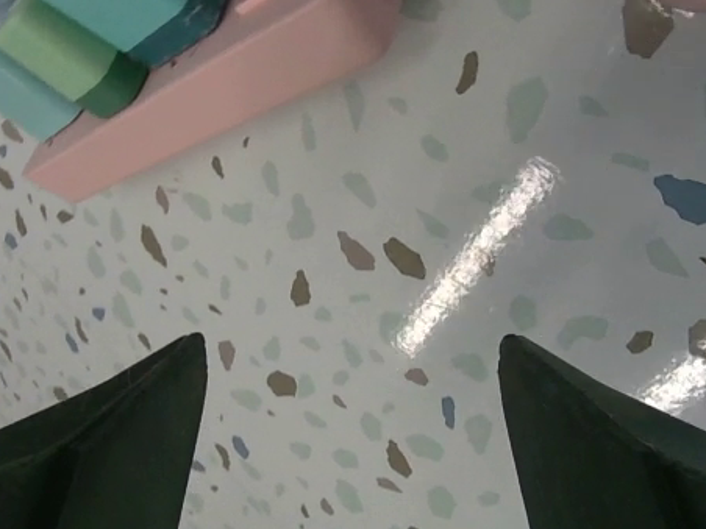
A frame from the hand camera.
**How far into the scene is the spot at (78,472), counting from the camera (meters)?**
0.080 metres

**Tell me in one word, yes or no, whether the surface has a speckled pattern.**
Yes

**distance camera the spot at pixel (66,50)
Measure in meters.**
0.208 metres

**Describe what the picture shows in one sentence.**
Two dark gripper fingers reach over a shiny, pale terrazzo-patterned surface, with a pink object holding teal and green blocky pieces at the upper left.

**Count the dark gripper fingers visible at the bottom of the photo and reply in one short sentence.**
There are two dark gripper fingers.

